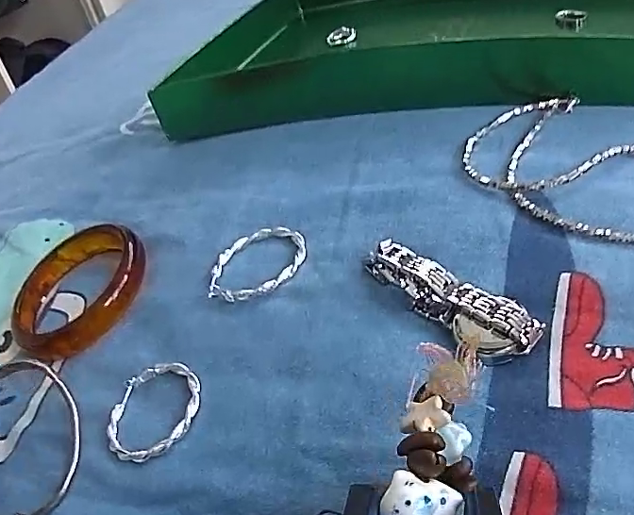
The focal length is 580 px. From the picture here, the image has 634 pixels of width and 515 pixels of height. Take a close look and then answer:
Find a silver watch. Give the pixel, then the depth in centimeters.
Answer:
(457, 298), 17.2 centimeters

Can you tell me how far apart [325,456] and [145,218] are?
17.8cm

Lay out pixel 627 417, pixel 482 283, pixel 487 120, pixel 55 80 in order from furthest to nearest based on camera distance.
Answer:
pixel 55 80, pixel 487 120, pixel 482 283, pixel 627 417

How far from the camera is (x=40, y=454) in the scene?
8.02 inches

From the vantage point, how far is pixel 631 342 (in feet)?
0.480

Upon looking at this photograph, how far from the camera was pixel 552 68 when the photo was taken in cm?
23.5

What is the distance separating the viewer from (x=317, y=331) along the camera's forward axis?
0.190m

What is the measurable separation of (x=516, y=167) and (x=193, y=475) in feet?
0.530

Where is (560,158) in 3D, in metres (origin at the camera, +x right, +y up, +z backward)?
(0.094, 0.041, -0.213)

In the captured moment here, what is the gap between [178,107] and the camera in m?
0.322

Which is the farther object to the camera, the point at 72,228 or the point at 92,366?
the point at 72,228

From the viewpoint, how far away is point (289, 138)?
29.4 cm

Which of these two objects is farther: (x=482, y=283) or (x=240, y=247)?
(x=240, y=247)

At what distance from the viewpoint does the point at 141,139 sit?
0.368 metres

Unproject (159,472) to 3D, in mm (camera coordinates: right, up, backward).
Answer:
(-52, -66, -173)

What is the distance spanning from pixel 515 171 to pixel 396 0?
0.924ft

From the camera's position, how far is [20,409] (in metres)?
0.228

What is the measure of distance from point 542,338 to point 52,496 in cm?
17.7
